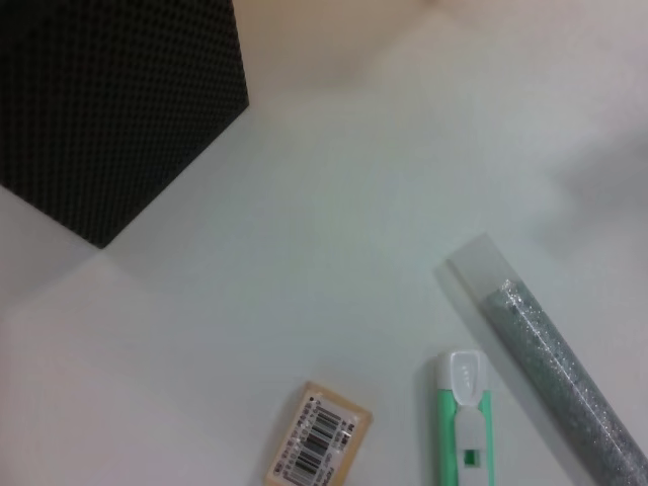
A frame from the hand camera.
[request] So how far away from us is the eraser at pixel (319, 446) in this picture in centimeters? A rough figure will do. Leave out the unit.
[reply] 18
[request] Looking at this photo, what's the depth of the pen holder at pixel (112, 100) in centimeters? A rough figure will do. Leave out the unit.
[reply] 15
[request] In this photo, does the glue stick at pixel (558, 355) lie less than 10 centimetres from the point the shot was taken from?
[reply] no
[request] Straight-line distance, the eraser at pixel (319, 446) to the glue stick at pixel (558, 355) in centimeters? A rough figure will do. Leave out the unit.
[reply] 8
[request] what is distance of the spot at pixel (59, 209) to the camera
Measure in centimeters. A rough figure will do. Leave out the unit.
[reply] 16
